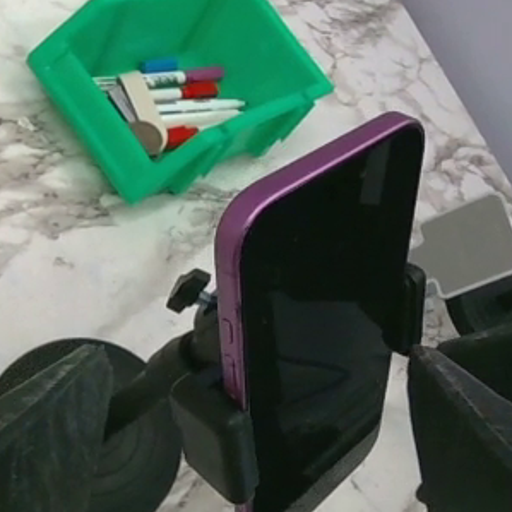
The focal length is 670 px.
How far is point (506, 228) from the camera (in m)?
0.48
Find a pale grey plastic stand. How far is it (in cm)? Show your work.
Pixel: (471, 247)
Edges: (449, 212), (479, 284)
Size in the image = sqrt((479 - 449)^2 + (284 - 212)^2) = 78 px
True size ≈ 6.0 cm
Distance = focal length * true size / size in the image = 670 * 6.0 / 78 = 51.5 cm
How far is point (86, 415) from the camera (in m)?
0.13
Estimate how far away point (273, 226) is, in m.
0.15
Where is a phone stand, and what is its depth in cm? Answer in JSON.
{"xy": [197, 422], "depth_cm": 17.8}
